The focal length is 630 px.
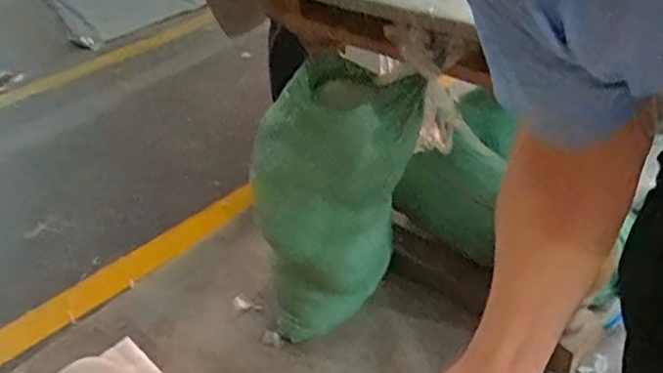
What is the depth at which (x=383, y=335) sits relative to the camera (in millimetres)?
1443

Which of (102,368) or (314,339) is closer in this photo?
(102,368)

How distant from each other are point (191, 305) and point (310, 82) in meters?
0.685

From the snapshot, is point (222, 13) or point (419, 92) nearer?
point (419, 92)

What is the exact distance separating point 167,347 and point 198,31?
153.7cm

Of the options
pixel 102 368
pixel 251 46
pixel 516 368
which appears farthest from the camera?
pixel 251 46

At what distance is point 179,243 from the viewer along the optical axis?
5.846 feet

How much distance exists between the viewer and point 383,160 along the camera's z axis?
1.090 metres

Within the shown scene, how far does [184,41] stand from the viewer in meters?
2.467

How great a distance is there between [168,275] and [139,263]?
5.17 inches

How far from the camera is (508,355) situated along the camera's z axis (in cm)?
58.9

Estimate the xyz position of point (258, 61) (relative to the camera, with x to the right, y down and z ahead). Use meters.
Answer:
(-0.311, -0.537, 2.703)

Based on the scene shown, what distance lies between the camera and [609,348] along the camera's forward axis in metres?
1.282

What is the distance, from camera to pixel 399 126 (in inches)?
42.59

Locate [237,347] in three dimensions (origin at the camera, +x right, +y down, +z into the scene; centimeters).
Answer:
(-21.7, 37.0, 145.5)

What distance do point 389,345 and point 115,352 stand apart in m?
0.588

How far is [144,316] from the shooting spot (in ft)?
4.944

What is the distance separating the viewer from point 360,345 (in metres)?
1.435

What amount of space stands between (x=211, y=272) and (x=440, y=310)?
0.574 meters

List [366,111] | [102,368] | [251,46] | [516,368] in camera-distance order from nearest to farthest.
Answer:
[516,368] < [366,111] < [102,368] < [251,46]

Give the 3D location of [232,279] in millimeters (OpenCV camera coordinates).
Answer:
(-247, 233, 1576)

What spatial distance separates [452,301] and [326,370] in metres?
0.331

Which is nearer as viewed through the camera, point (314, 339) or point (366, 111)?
point (366, 111)
